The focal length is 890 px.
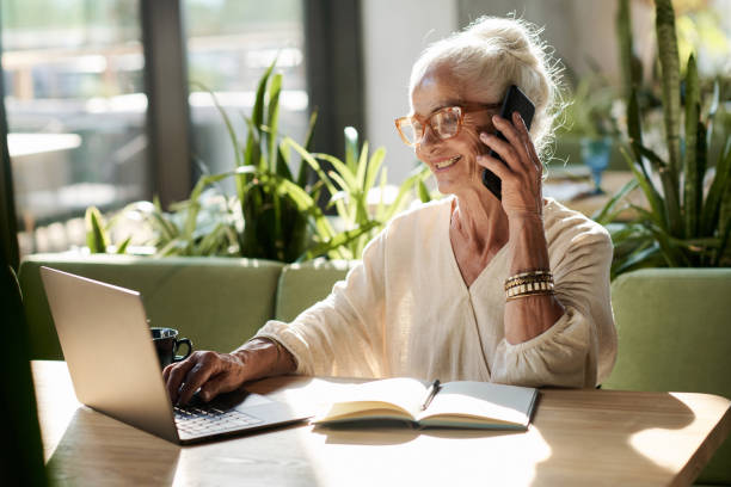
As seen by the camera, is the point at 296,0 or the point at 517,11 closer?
the point at 296,0

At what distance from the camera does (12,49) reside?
3.64 m

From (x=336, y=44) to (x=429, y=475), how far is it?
4.73m

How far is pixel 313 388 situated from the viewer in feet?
5.02

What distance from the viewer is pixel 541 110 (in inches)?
75.0

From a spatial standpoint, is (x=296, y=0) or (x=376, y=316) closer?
(x=376, y=316)

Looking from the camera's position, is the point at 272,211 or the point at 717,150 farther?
the point at 717,150

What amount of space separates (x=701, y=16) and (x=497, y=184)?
838cm

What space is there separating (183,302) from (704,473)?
1439mm

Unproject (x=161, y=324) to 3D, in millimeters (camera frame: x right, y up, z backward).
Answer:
(-584, -231, -2551)

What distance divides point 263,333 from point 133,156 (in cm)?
290

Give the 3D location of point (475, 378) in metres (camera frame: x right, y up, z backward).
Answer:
(0.22, -0.28, -1.81)

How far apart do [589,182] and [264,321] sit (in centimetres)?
175

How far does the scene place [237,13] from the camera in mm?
4984

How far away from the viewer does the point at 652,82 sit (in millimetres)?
7703

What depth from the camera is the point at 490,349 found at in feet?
5.83

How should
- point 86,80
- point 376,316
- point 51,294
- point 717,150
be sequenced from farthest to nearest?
point 717,150 > point 86,80 > point 376,316 > point 51,294

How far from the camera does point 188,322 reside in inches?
99.8

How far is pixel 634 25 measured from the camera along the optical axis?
33.0ft

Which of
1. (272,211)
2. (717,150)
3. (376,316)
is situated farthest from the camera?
(717,150)

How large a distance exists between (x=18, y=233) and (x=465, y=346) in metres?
2.40

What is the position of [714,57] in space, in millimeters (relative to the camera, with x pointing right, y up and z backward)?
(3160, 1680, -8047)

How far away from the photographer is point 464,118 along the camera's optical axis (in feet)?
5.85
